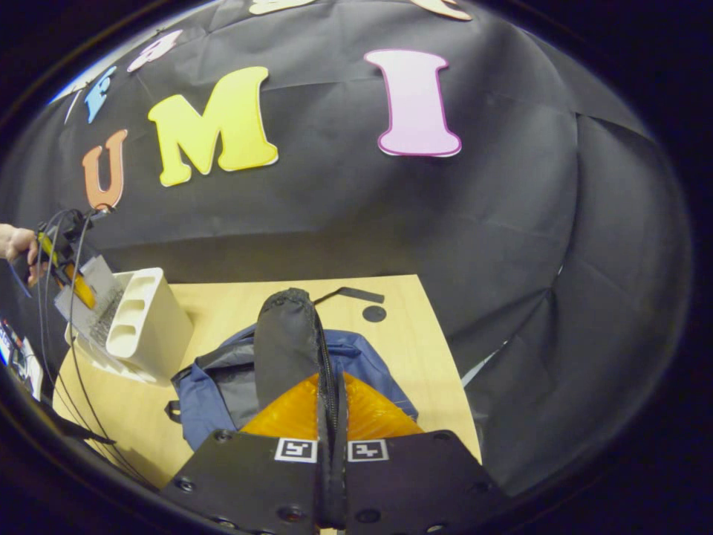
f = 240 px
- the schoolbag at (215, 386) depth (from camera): 34 cm
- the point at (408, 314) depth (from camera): 55 cm
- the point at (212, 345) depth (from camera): 47 cm
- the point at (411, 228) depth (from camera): 56 cm
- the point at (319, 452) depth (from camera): 6 cm
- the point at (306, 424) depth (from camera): 8 cm
